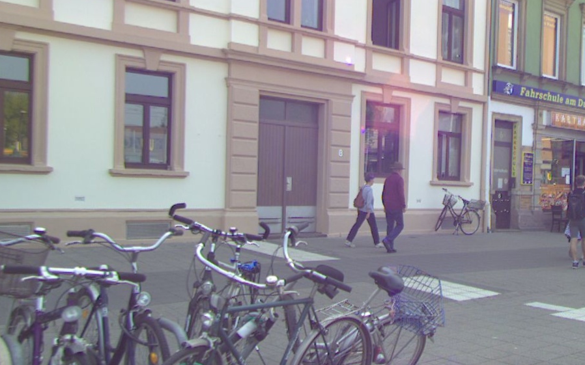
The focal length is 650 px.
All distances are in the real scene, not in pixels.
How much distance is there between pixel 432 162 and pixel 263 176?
524 cm

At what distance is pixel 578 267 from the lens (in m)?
11.4

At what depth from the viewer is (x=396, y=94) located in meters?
16.7

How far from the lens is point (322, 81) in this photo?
602 inches

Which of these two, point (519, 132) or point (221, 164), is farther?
point (519, 132)

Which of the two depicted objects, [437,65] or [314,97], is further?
[437,65]

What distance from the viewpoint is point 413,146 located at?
56.4 ft

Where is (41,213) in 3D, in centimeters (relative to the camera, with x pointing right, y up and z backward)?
(-438, -53, -1209)

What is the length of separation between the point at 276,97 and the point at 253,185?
2.11m

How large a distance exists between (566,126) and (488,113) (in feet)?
15.1

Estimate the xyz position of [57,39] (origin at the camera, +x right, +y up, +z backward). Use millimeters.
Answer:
(-4143, 2458, -12291)

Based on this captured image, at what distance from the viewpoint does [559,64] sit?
69.1 feet

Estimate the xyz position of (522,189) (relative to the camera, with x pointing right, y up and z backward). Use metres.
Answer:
(7.31, -0.21, -19.76)

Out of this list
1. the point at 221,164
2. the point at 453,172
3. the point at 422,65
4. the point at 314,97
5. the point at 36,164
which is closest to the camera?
the point at 36,164

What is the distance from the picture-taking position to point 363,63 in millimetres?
16127

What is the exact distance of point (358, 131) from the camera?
52.8 ft

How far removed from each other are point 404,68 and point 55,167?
8900 mm

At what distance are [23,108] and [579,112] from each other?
17.2 meters

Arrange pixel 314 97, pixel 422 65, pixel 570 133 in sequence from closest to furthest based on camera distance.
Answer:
pixel 314 97 → pixel 422 65 → pixel 570 133

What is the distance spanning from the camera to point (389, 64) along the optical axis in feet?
54.9

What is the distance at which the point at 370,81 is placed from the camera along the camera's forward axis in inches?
639

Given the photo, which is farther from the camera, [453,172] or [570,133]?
[570,133]

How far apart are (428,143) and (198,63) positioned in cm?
688
